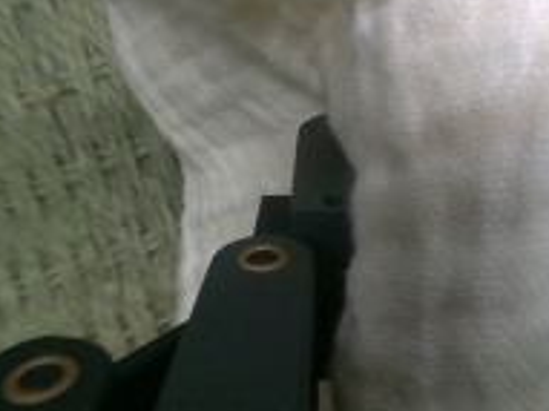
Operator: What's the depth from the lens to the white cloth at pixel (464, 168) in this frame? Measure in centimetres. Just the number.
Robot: 6.2
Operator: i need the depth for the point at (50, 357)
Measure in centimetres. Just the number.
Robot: 6.8
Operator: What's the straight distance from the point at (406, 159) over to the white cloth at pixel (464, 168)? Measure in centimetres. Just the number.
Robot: 0.6
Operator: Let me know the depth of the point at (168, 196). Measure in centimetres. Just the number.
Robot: 17.7
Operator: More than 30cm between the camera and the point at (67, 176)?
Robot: No.
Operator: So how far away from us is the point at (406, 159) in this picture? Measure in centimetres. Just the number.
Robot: 6.5
